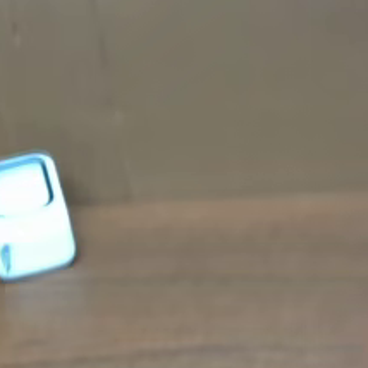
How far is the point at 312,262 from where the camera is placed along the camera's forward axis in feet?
1.80

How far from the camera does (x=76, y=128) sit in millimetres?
672

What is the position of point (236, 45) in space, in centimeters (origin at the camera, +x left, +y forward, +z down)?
(-5.3, 60.2, -14.6)

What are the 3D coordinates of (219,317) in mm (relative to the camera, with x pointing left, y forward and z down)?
(-29, 489, 115)

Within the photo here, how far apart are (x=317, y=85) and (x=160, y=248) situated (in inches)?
9.40

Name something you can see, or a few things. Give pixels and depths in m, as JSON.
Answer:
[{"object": "white barcode scanner", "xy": [26, 215], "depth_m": 0.563}, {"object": "brown cardboard wall", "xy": [253, 40], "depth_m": 0.598}]

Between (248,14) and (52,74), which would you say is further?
(52,74)

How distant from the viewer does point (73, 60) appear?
633 millimetres

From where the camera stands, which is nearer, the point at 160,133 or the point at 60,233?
the point at 60,233

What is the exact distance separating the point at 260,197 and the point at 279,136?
0.256 ft

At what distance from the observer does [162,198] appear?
69.9 centimetres

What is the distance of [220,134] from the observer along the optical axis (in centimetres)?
65.1

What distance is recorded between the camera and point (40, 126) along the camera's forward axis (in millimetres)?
677

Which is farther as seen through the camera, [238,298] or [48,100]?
[48,100]

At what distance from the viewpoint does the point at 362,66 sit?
1.959 ft

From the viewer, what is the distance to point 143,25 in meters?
0.60

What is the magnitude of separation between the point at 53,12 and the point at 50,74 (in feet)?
0.24

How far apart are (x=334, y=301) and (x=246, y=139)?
22.4 centimetres
